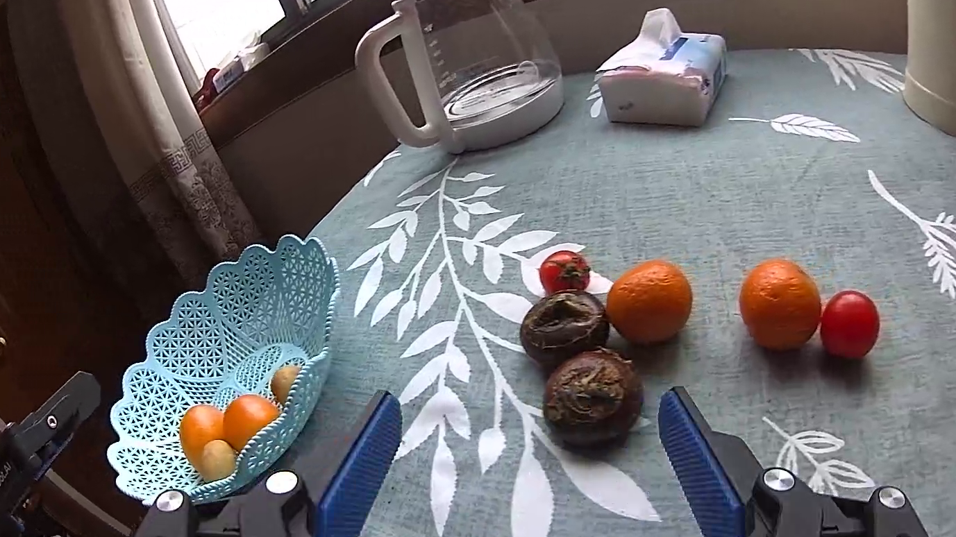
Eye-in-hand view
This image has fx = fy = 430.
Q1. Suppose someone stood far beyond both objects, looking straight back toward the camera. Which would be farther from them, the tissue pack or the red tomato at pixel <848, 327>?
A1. the red tomato

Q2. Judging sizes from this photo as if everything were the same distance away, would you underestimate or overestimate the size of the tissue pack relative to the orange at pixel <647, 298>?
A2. underestimate

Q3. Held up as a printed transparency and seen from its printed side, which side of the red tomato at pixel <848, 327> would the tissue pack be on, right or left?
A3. left

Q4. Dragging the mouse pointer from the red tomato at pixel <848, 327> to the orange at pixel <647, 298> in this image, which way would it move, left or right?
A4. left

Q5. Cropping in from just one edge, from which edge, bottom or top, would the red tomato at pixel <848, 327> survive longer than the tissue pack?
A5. top

